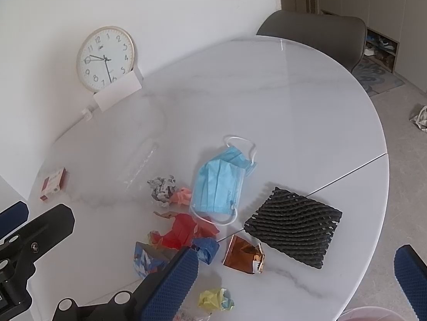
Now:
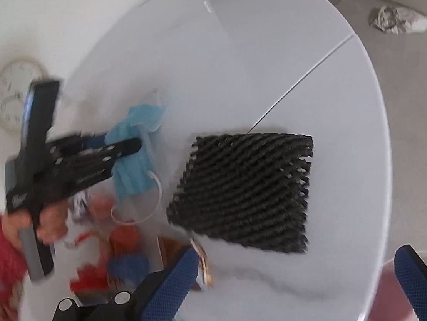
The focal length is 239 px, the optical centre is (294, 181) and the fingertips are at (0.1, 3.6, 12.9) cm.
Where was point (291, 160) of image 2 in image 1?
[328, 221]
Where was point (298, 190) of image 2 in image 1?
[326, 237]
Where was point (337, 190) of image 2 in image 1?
[346, 244]
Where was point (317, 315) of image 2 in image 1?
[315, 305]
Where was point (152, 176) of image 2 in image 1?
[234, 200]
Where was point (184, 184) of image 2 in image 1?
[261, 212]
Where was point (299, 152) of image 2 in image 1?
[333, 218]
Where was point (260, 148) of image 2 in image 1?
[313, 209]
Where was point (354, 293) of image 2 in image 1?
[338, 300]
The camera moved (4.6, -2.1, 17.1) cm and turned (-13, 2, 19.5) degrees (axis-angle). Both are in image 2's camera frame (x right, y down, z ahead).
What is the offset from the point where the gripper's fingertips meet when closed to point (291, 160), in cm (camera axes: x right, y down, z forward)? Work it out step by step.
In image 1: (328, 221)
Lens distortion: small
With the camera's turn undone = (328, 221) rotated by (13, -2, -19.5) degrees = (322, 155)
Shift in x = 322 - 291 = 31 px
Pixels from centre = 322 - 294 = 28 px
Depth = (focal length * move right - pixels from centre * move ahead) / shift = (239 * 4.6 - 28 * 17.1) / 31 = (1099.4 - 478.8) / 31 = 620.6 / 31 = 20.0 cm
Right of the camera = (x - centre x) * depth / focal length = (291 - 294) * 20.0 / 239 = -0.3 cm
Down from the camera = (y - centre y) * depth / focal length = (160 - 181) * 20.0 / 239 = -1.8 cm
From the fingertips = (right, down, depth) - fingertips = (-0.3, -1.8, 20.0) - (0.1, 3.6, 12.9) = (-0.4, -5.4, 7.1) cm
Between the fingers? no
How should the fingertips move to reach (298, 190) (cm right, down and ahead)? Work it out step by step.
In image 1: (326, 237)
Lens distortion: too large to triangulate
Estimated depth ≈ 19.1 cm
Right of the camera = (x - centre x) * depth / focal length = (298 - 294) * 19.1 / 239 = 0.3 cm
Down from the camera = (y - centre y) * depth / focal length = (190 - 181) * 19.1 / 239 = 0.7 cm
From the fingertips = (right, down, depth) - fingertips = (0.3, 0.7, 19.1) - (0.1, 3.6, 12.9) = (0.2, -2.9, 6.2) cm
Between the fingers? no
